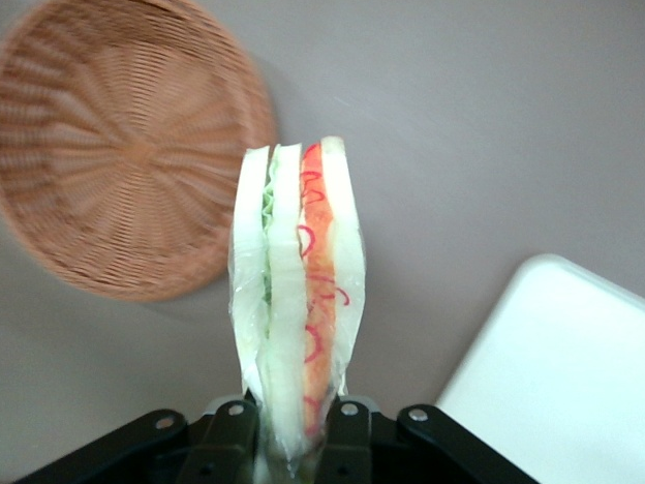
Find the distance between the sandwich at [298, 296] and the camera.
0.149 metres.

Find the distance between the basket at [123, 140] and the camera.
0.420 metres.

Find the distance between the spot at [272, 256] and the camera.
0.158 metres.

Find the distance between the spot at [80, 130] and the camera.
0.424 metres.

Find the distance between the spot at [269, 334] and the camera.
0.141 metres.

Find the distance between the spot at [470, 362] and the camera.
0.431 metres.

